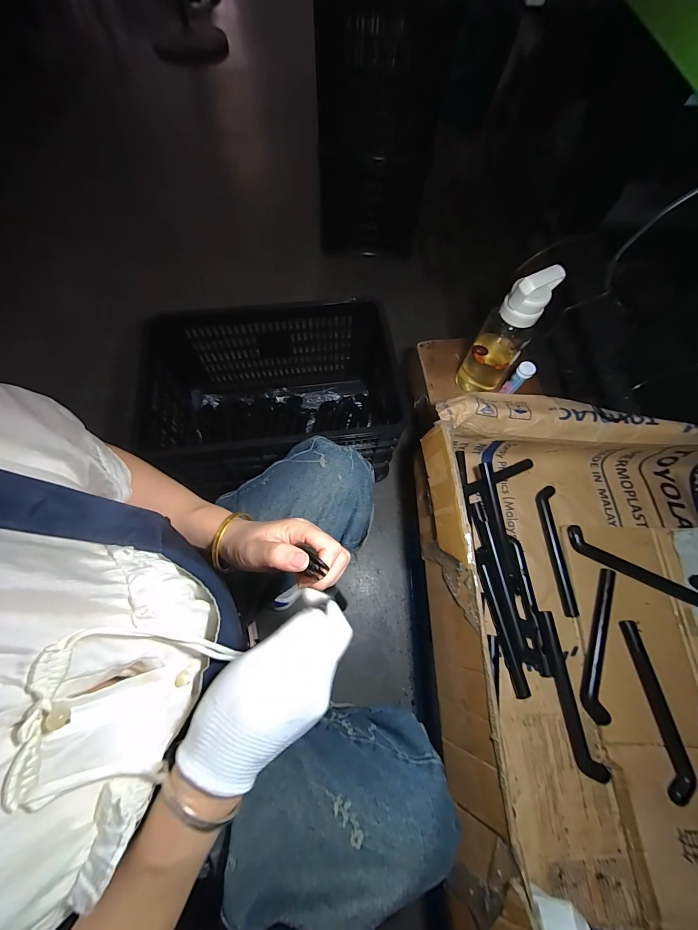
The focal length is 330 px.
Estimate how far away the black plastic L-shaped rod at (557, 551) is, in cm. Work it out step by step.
Endpoints: (543, 487), (568, 617)
True size ~ 26.1 cm
Apparent size = sqrt((568 - 543)**2 + (617 - 487)**2) = 132 px
Depth = focal length * true size / apparent size = 330 * 26.1 / 132 = 65.2 cm
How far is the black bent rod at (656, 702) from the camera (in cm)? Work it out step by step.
Endpoints: (631, 620), (684, 806)
True size ~ 31.8 cm
Apparent size = sqrt((684 - 631)**2 + (806 - 620)**2) = 193 px
Depth = focal length * true size / apparent size = 330 * 31.8 / 193 = 54.4 cm
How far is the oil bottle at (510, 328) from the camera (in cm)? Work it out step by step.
Endpoints: (543, 269), (472, 392)
True size ~ 27.6 cm
Apparent size = sqrt((543 - 472)**2 + (392 - 269)**2) = 142 px
Depth = focal length * true size / apparent size = 330 * 27.6 / 142 = 64.1 cm
